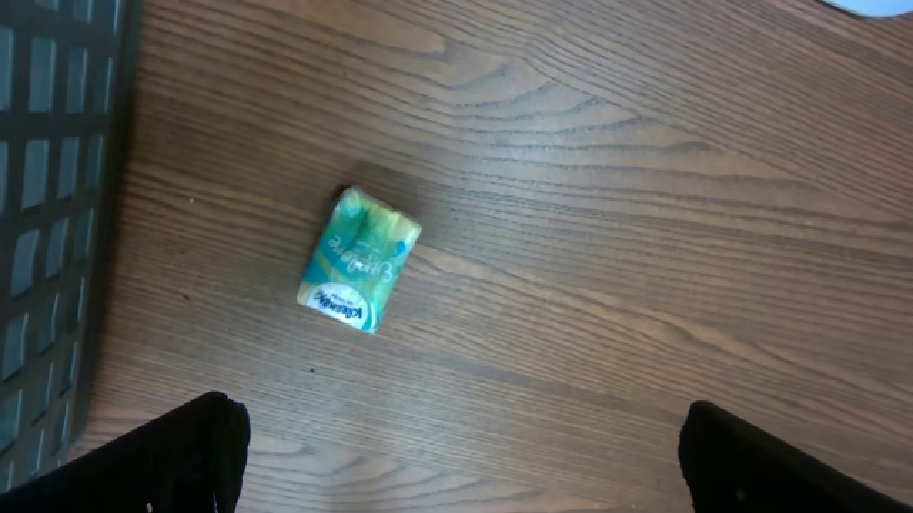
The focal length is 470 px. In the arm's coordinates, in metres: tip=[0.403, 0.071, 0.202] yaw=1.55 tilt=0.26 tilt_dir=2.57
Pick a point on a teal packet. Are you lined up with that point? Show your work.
Teal packet: at (368, 237)
Going straight down, the gripper lands at: (413, 244)
Offset right in the picture: about -0.026 m
Offset up in the picture: about 0.004 m
Picture right, in the arm's axes = (cos(yaw), sin(yaw)) = (cos(1.55), sin(1.55)) = (0.021, 1.000)
Picture up, in the arm's axes = (-sin(yaw), cos(yaw)) = (-1.000, 0.021)
Move = offset right * picture right + offset up * picture up = -0.026 * (0.021, 1.000) + 0.004 * (-1.000, 0.021) = (-0.005, -0.026) m
New position = tip + move = (0.403, 0.071) + (-0.005, -0.026) = (0.398, 0.045) m
Length of the move = sqrt((-0.005)^2 + (-0.026)^2) = 0.026 m
Lined up (within 0.02 m)? 0.026 >= 0.02, so no
